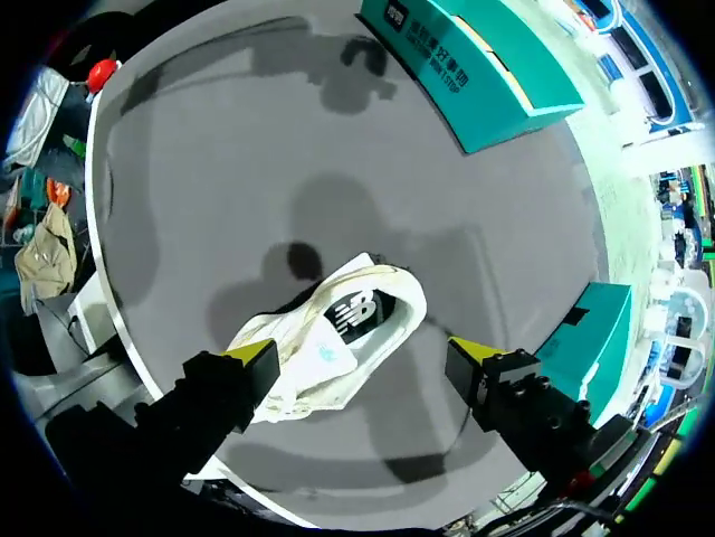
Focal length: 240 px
### Say the depth of the spot at (291, 436).
27.3cm

### What's the camera depth reading for the spot at (441, 184)?
31.1cm

### how far is it the spot at (368, 369) to the spot at (486, 266)
23.7cm

### Depth estimate for the spot at (486, 266), please.
32.5cm

### Determine whether the spot at (450, 291) is positioned farther from the camera than the spot at (247, 387).
yes

